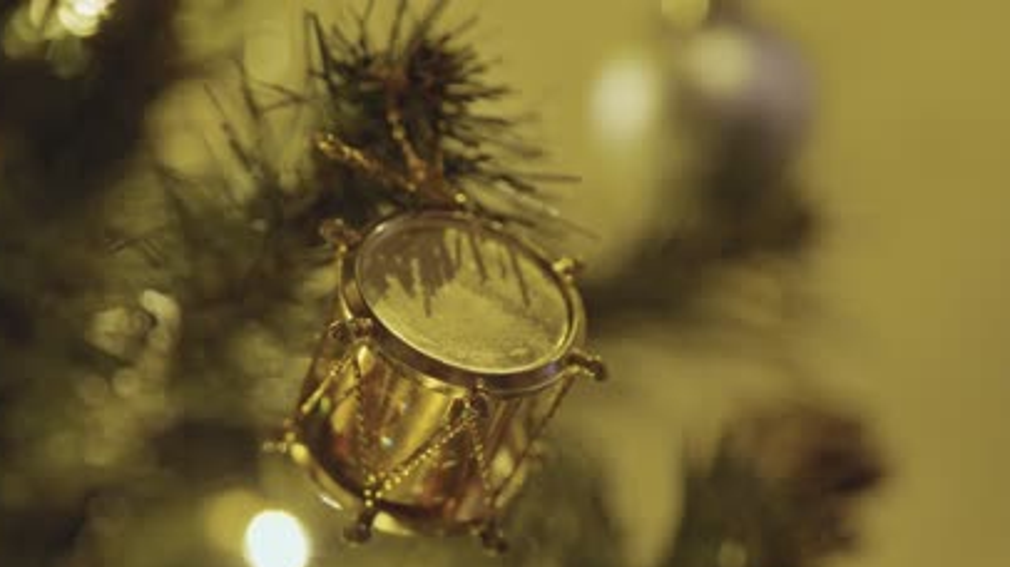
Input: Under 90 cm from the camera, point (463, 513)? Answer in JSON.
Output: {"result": true}
